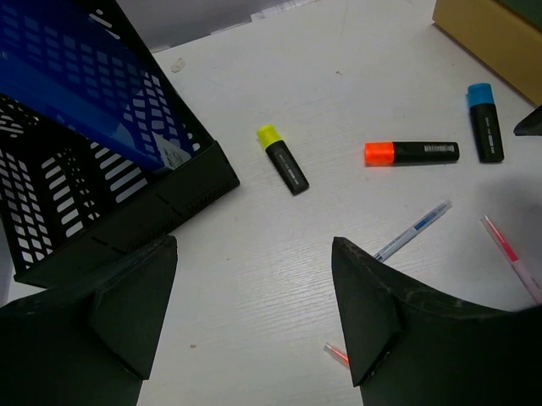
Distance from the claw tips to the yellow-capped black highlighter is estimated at 29.4 centimeters.
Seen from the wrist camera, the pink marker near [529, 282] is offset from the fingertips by 26.3 centimeters right.
